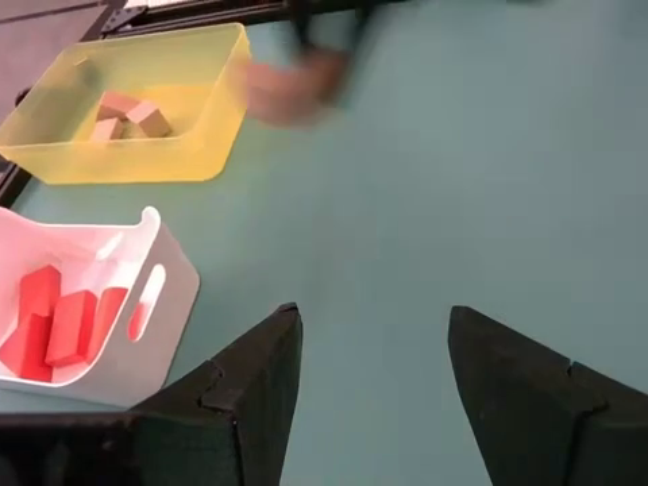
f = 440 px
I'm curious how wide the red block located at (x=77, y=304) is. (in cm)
3.2 centimetres, roughly.
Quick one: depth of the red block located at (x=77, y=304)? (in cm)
The red block located at (x=77, y=304) sits about 37.8 centimetres away.
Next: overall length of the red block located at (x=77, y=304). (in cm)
6.3 centimetres or so.
